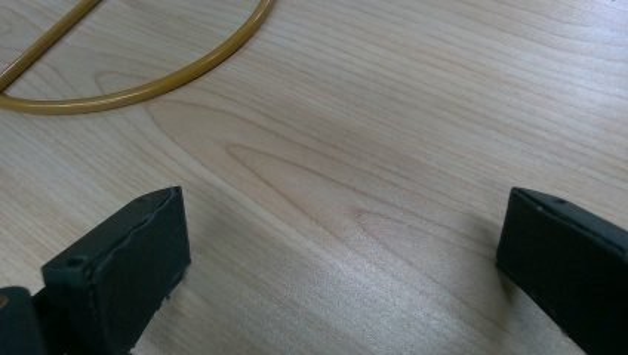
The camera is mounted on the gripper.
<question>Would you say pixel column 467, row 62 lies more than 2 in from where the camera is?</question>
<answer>yes</answer>
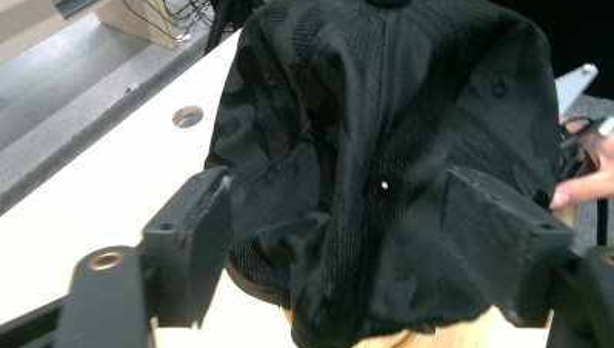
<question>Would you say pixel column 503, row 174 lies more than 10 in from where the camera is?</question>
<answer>no</answer>
